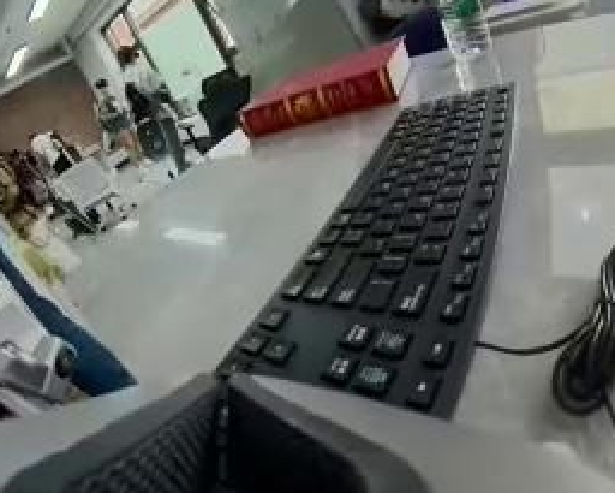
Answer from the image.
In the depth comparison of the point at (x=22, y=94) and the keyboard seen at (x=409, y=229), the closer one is the keyboard seen at (x=409, y=229).
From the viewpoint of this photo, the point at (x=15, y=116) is 3.60 meters away.
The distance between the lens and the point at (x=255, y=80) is 3.27 meters.
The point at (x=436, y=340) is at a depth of 0.17 meters.
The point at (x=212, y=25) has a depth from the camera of 3.86 meters.
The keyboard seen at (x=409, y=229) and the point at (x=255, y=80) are 3.47 meters apart.
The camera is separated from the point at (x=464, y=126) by 0.31 meters.
